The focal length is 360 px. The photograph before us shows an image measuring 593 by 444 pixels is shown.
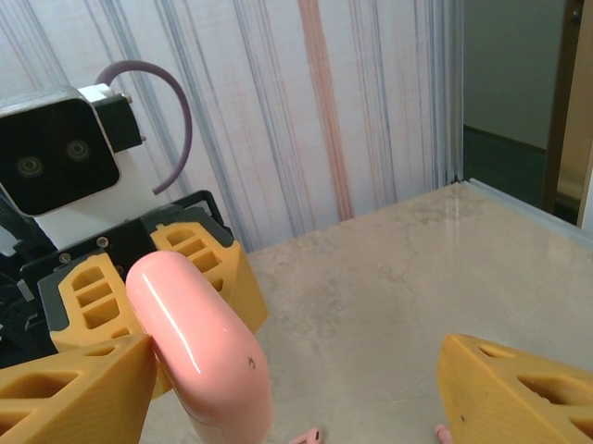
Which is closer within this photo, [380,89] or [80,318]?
[80,318]

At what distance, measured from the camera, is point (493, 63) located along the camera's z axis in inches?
100.63

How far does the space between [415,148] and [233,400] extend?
0.764 m

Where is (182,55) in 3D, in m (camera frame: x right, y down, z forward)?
(-0.186, -0.269, 0.582)

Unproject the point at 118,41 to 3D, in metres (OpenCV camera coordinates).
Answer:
(-0.277, -0.278, 0.552)

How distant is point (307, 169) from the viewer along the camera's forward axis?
0.728 metres

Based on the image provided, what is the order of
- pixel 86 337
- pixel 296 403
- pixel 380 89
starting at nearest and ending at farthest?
pixel 86 337
pixel 296 403
pixel 380 89

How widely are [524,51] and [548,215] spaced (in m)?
2.249

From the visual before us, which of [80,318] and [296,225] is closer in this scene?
[80,318]

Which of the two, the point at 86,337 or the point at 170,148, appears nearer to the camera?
the point at 86,337

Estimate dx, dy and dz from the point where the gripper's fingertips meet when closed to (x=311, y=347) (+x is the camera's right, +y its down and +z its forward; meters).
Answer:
(0.017, 0.127, 0.372)

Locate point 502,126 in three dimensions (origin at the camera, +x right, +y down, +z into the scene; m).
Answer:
(1.535, -0.712, 2.694)

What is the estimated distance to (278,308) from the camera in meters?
0.542

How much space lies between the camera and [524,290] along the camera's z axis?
465 millimetres

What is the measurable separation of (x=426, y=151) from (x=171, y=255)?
0.757 metres

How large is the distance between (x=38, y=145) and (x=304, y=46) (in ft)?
1.878

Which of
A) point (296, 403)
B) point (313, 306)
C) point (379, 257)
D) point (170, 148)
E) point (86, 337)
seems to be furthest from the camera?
point (170, 148)

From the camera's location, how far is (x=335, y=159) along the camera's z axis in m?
0.734

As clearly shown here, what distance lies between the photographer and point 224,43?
59.2 centimetres

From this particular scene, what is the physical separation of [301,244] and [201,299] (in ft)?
1.928

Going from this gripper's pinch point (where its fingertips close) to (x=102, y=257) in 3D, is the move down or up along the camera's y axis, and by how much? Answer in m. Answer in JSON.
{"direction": "up", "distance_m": 0.021}

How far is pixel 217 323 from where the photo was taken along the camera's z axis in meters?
0.088

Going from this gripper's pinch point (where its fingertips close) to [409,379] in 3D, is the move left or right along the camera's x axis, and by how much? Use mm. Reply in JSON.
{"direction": "right", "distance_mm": 121}

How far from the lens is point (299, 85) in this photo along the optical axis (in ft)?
2.144

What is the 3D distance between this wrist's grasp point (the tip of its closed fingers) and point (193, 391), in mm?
28

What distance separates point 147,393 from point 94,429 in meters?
0.022

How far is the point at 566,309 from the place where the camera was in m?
0.426
